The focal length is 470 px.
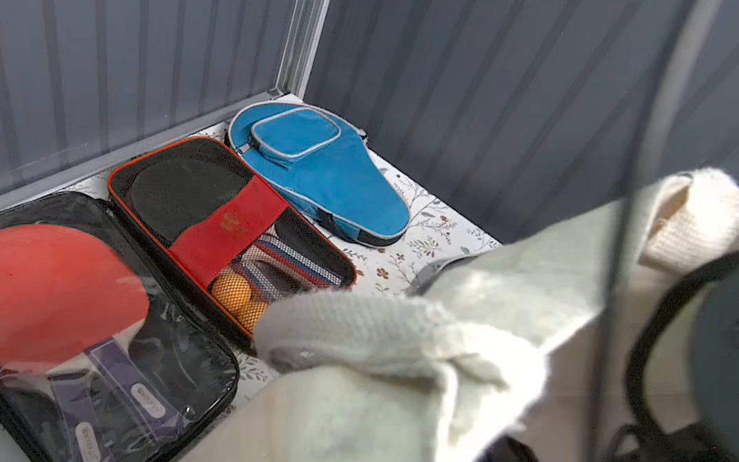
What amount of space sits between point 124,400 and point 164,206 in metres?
0.211

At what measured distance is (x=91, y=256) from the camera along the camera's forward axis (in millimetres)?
408

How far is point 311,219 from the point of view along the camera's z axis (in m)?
0.597

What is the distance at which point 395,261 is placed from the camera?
2.021 ft

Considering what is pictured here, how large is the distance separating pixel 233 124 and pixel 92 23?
0.209 m

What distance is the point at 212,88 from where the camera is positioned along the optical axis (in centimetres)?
68.1

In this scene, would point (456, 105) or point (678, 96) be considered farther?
point (456, 105)

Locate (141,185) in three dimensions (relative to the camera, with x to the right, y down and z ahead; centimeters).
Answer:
(-24.9, -4.6, 48.4)

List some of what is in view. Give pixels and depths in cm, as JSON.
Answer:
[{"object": "red-and-black case", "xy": [228, 216], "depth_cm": 50.4}, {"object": "red paddle", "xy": [64, 316], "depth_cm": 35.9}, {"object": "blue cover", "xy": [315, 167], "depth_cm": 62.5}]

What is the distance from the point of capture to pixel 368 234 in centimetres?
58.8

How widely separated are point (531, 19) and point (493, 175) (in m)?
0.197

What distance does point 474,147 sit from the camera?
750 millimetres

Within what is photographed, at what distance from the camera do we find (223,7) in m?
0.619

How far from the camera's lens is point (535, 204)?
738 mm

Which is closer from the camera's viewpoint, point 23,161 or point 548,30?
point 23,161

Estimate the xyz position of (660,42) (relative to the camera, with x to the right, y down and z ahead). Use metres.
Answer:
(0.314, -0.191, 0.601)

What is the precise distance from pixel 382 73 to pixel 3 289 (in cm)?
60.2

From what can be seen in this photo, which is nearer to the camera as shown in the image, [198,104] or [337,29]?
[198,104]
